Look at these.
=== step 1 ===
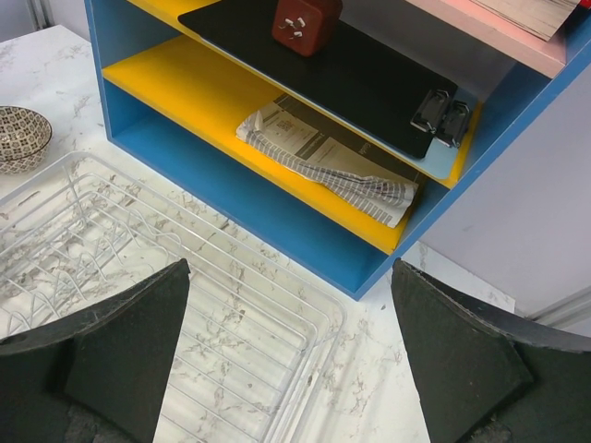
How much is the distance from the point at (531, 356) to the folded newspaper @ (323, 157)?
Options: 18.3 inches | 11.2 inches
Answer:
18.3 inches
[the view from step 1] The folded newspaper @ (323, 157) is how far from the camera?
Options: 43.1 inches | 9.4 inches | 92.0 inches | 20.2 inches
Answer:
20.2 inches
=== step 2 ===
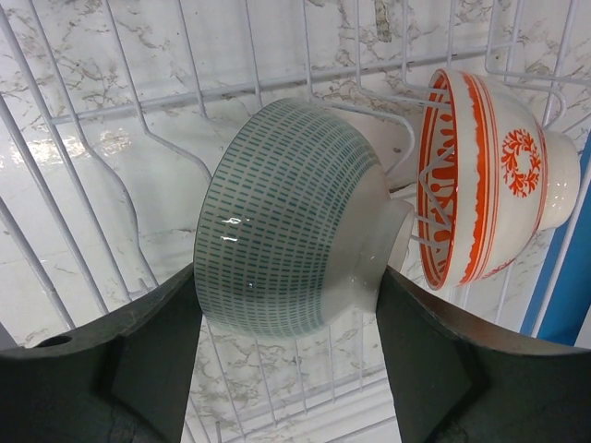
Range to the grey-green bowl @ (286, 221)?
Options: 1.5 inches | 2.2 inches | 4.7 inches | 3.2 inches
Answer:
4.7 inches
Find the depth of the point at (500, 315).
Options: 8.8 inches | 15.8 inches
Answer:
15.8 inches
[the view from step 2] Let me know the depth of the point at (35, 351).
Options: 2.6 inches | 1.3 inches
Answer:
2.6 inches
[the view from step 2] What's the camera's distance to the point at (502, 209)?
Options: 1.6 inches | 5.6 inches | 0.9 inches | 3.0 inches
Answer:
5.6 inches
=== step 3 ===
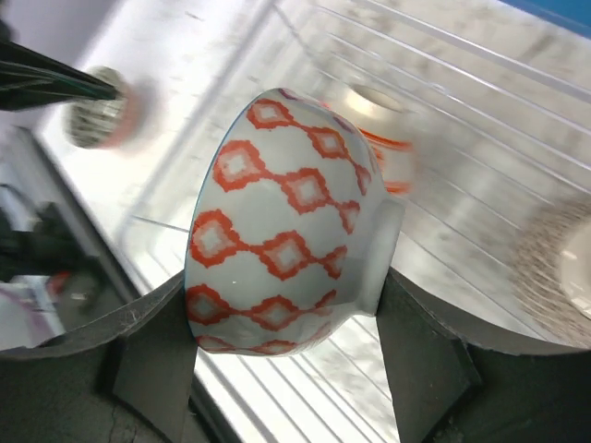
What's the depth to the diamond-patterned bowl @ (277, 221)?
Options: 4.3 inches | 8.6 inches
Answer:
4.3 inches
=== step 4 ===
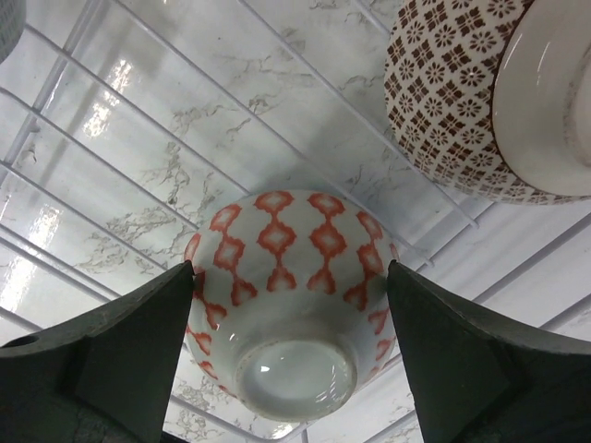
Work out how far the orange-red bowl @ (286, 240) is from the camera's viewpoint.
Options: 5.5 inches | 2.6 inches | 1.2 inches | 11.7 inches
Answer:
5.5 inches
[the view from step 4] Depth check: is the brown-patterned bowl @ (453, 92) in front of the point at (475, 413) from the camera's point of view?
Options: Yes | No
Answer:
No
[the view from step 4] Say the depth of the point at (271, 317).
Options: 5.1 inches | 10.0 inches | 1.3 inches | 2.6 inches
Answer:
5.1 inches
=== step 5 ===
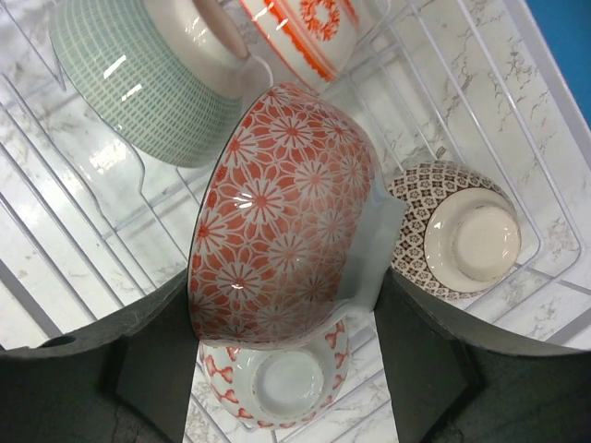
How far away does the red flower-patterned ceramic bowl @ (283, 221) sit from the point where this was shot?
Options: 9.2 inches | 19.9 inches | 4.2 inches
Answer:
4.2 inches
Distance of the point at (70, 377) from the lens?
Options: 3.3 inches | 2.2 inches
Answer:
2.2 inches
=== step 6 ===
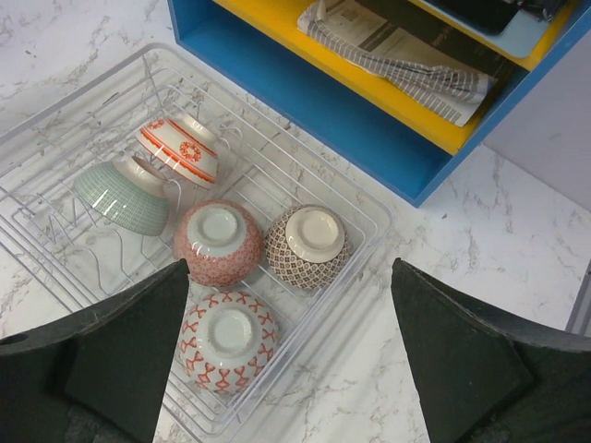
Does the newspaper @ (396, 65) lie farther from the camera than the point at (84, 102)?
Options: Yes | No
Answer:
No
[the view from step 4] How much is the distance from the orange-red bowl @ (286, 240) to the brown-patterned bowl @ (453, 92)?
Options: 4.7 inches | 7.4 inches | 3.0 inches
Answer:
3.0 inches
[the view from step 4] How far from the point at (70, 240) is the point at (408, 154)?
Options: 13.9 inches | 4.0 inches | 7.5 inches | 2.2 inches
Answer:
7.5 inches
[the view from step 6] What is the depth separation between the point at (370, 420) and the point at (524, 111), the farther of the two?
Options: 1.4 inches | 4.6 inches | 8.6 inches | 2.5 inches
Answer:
4.6 inches
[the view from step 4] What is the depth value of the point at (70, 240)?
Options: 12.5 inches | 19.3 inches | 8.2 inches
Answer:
8.2 inches
